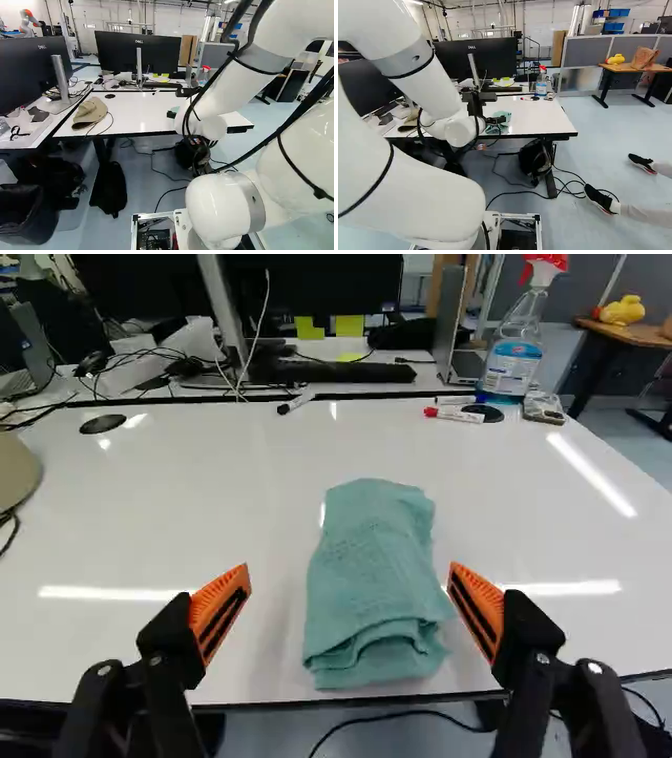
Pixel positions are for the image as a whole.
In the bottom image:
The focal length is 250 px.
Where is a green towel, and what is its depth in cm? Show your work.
Location: (373, 579)
Opposite edges: (307, 584), (439, 584)
Size in pixels = 439 − 307 = 132 px
Physical size ≈ 12.0 cm
Distance = focal length × physical size / size in pixels = 250 × 12.0 / 132 = 22.7 cm
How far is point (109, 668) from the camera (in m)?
0.102
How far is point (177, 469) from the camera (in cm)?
41.2
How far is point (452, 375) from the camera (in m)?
0.646
